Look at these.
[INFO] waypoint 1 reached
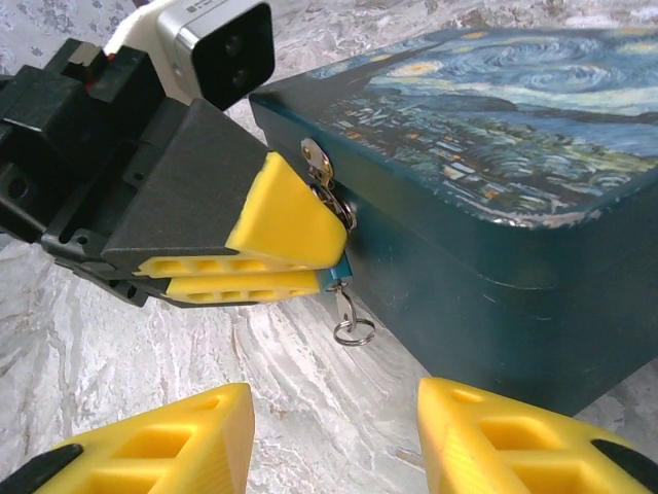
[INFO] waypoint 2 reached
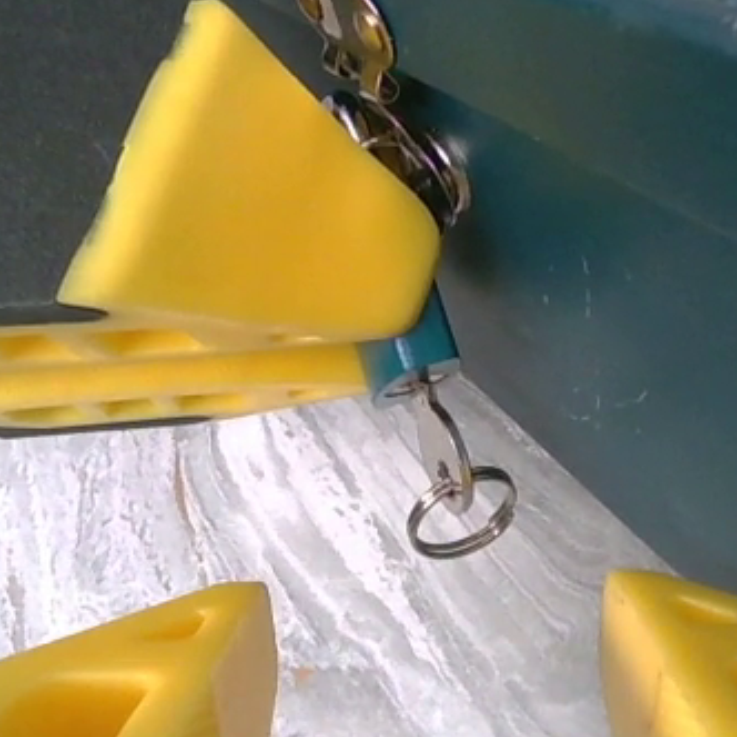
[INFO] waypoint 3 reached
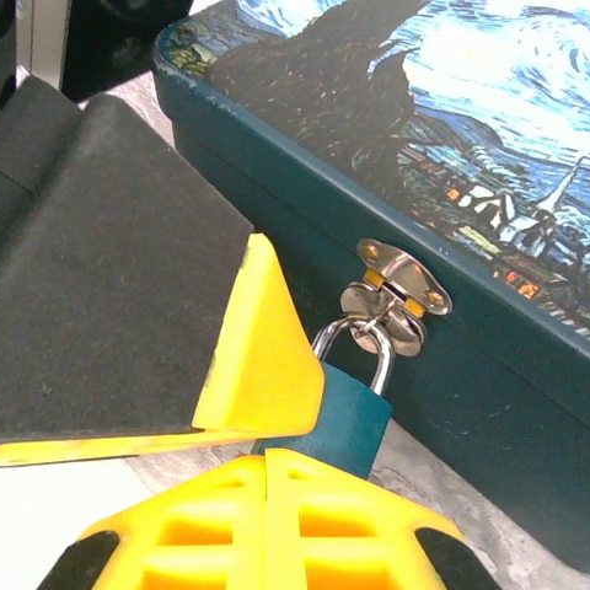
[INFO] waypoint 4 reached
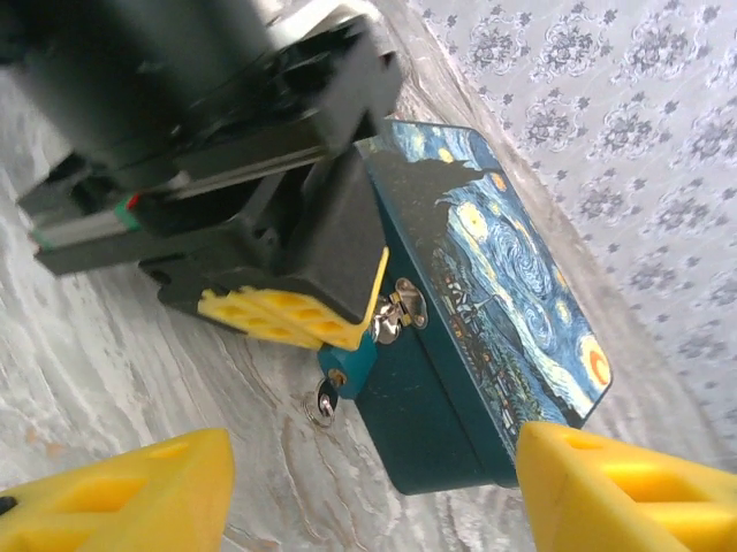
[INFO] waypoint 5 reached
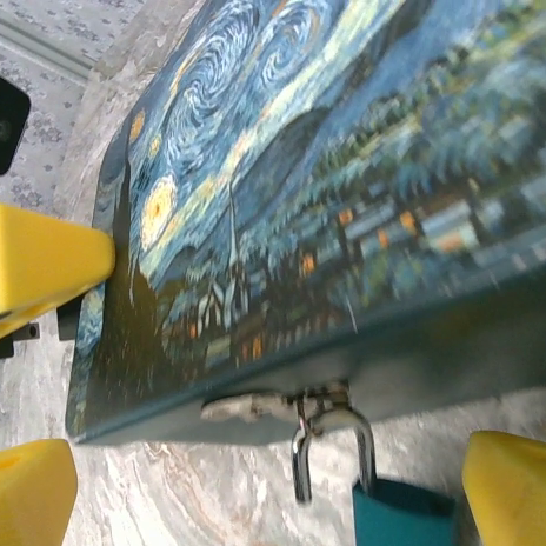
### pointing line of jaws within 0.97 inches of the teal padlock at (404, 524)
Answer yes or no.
no

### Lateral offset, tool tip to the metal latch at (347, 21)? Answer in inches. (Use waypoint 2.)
Approximately 0.4 inches to the left.

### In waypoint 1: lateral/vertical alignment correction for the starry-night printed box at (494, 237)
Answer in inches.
The move is 1.2 inches to the right and 1.6 inches up.

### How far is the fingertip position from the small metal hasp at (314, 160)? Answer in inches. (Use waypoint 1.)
I estimate 3.2 inches.

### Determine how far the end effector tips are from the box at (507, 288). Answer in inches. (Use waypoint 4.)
Approximately 5.8 inches.

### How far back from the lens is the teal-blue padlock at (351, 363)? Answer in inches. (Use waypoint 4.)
Looks like 6.7 inches.

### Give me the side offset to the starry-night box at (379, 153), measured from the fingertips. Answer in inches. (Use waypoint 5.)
About 0.7 inches to the right, I think.

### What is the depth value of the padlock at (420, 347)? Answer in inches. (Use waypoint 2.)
Somewhere near 4.1 inches.

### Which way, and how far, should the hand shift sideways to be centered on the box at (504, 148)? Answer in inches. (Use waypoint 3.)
2.0 inches to the right or so.

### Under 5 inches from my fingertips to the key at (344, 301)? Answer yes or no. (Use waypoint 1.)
yes

